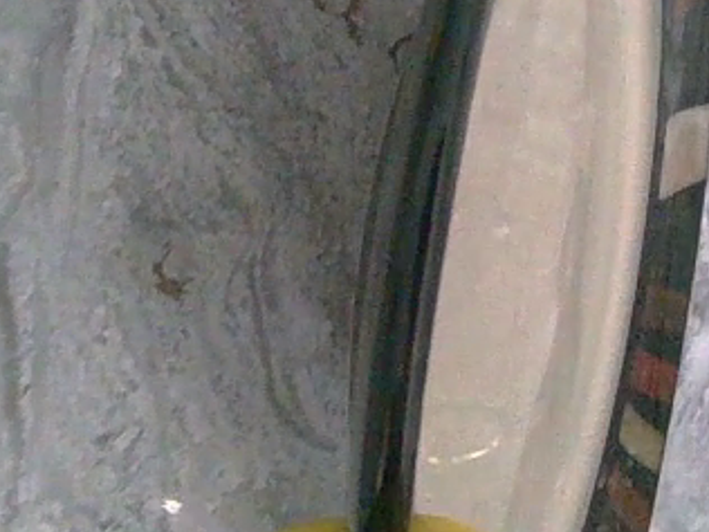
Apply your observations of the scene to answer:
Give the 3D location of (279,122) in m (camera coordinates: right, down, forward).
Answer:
(-0.015, -0.030, 0.181)

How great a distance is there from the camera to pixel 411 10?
19.7 centimetres

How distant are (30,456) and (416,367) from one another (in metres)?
0.117

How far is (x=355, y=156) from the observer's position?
0.631 ft

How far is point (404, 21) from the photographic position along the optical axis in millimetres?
197

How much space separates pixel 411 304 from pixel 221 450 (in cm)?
12.6

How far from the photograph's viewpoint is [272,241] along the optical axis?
0.183 m

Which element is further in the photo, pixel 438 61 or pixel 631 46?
pixel 631 46

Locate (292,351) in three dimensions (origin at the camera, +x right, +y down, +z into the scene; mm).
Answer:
(-13, 18, 189)

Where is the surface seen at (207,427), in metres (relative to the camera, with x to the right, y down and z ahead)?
(-0.030, 0.032, 0.179)

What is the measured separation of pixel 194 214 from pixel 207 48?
0.106 ft

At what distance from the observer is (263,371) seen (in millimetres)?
185

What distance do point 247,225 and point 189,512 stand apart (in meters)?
0.059

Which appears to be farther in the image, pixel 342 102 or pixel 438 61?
pixel 342 102

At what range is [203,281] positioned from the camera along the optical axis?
0.575ft

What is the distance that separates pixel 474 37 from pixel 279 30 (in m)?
0.119

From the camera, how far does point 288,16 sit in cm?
18.0

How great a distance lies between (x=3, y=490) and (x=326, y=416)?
68mm

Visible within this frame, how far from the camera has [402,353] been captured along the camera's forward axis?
64 millimetres

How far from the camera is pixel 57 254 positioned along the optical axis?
15.8 cm
